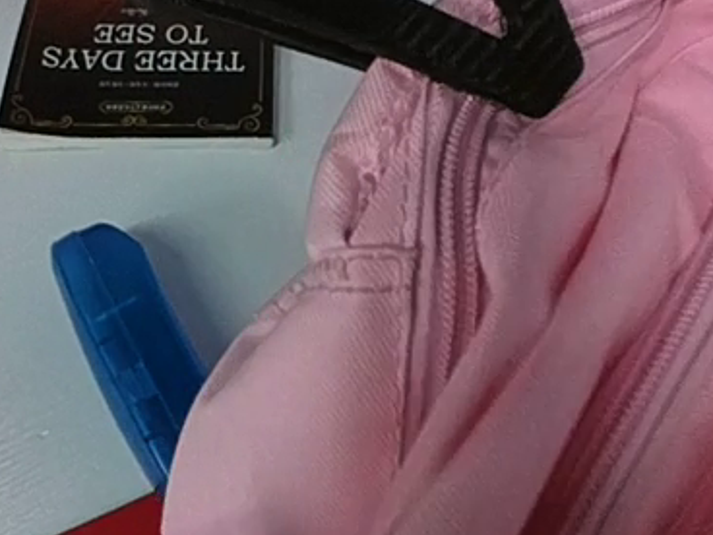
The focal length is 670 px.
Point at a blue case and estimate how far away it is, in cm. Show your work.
Location: (148, 371)
Edges: (95, 374), (183, 330)
Span in the image = √((183 - 95)² + (374 - 330)²) = 98 px
Real span ≈ 4.0 cm
Depth = focal length · real span / span in the image = 670 · 4.0 / 98 = 27.3 cm
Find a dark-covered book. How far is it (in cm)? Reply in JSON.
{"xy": [101, 70], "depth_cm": 33.4}
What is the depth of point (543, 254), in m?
0.102
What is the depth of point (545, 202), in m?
0.106
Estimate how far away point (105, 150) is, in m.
0.330
